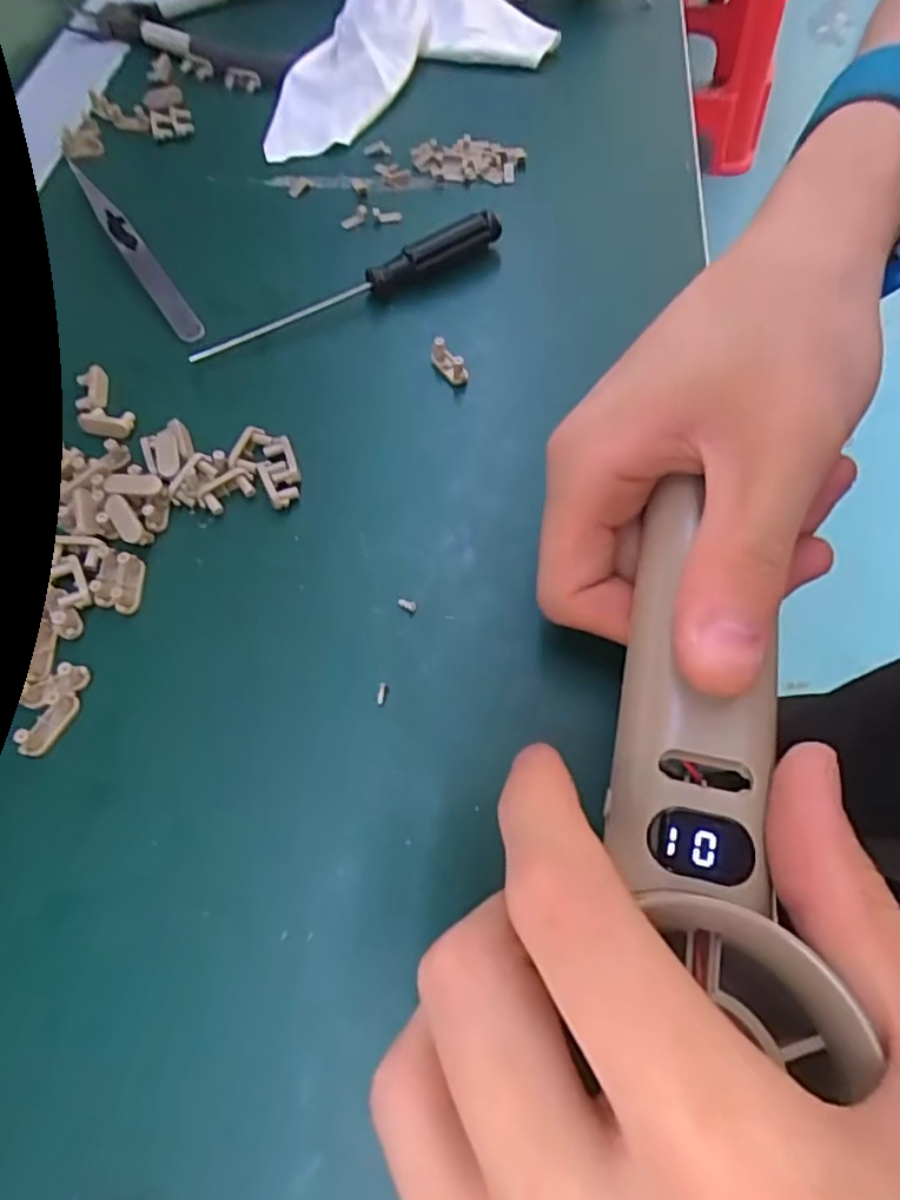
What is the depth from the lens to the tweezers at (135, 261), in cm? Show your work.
Edges: (68, 160), (198, 342)
Real span across the view: about 9.3 cm
Apparent span = sqrt((198 - 68)^2 + (342 - 160)^2) = 224 px
Focal length: about 680 px
Depth = focal length * real span / apparent span = 680 * 9.3 / 224 = 28.2 cm
